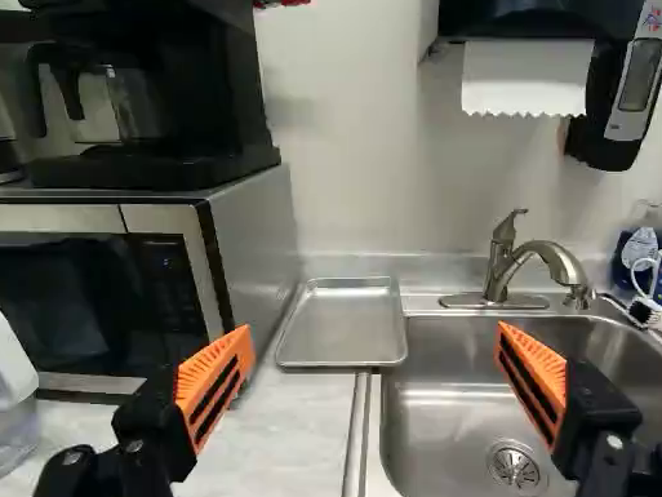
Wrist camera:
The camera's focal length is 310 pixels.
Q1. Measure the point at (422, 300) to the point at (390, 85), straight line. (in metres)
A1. 0.492 metres.

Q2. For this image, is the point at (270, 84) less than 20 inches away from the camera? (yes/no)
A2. No.

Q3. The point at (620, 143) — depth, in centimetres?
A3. 54.7 centimetres.

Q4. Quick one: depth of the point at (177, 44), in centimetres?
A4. 45.8 centimetres.

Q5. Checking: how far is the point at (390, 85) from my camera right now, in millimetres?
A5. 661 millimetres.

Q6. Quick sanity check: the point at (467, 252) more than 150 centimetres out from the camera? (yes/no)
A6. No.

